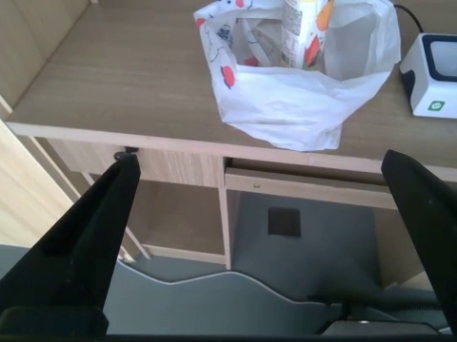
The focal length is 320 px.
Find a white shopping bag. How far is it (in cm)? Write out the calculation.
Location: (288, 95)
Edges: (210, 76), (388, 76)
Size in the image = 388 - 210 = 178 px
Actual size ≈ 23.1 cm
Depth = focal length × actual size / size in the image = 320 × 23.1 / 178 = 41.5 cm
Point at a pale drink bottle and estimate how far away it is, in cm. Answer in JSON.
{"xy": [305, 24], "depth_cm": 43.3}
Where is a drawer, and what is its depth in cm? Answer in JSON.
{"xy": [307, 176], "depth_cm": 52.5}
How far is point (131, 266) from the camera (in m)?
1.068
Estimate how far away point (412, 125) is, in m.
0.451
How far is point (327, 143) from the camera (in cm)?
41.0
